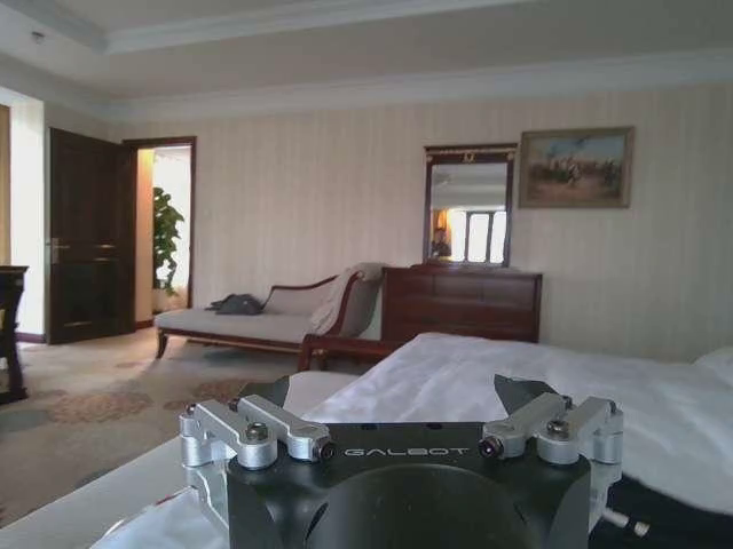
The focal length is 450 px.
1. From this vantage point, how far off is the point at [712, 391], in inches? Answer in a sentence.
The point at [712, 391] appears at a camera distance of 44.5 in.
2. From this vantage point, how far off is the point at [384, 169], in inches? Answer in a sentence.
The point at [384, 169] appears at a camera distance of 149.6 in.
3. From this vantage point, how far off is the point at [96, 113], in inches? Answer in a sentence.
The point at [96, 113] appears at a camera distance of 172.2 in.
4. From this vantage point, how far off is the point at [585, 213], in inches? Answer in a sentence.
The point at [585, 213] appears at a camera distance of 131.9 in.
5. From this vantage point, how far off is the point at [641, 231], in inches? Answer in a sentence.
The point at [641, 231] appears at a camera distance of 127.7 in.
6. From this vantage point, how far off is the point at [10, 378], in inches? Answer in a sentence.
The point at [10, 378] appears at a camera distance of 100.8 in.
